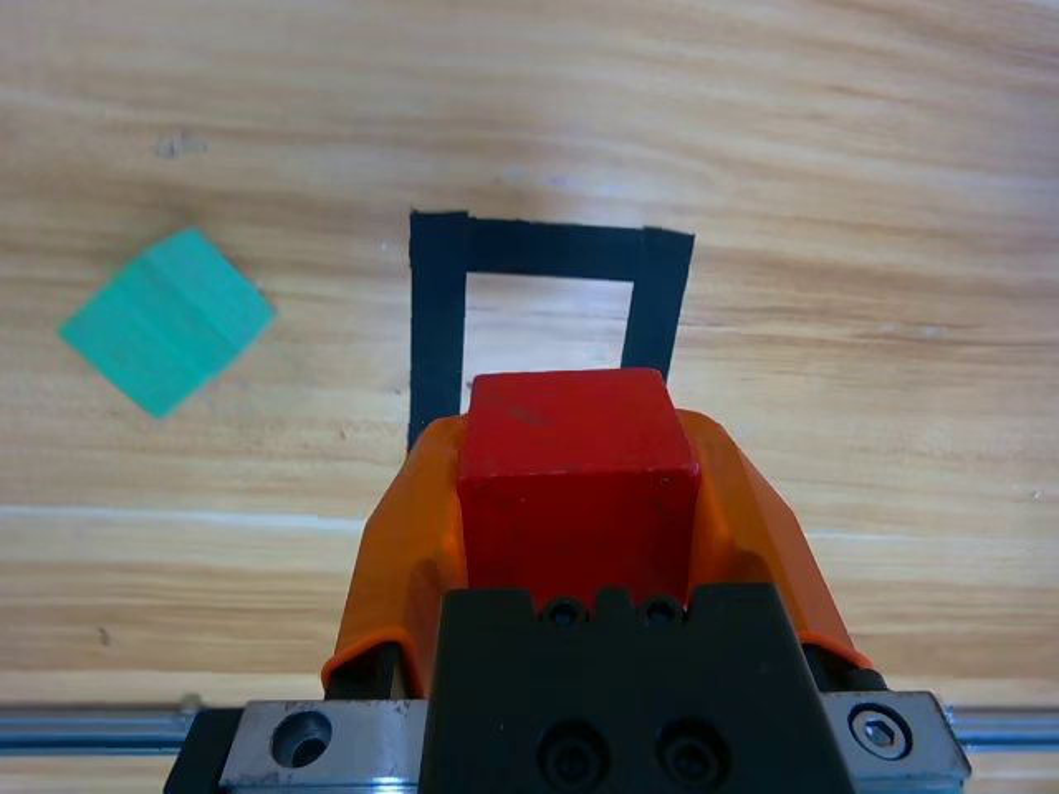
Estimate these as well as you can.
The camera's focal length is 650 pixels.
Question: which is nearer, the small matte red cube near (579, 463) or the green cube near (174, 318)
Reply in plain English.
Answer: Closer: the small matte red cube

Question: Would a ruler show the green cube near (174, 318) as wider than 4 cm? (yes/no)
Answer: Yes

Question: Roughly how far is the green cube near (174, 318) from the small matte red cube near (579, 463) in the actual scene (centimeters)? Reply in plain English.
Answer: That's roughly 14.9 cm.

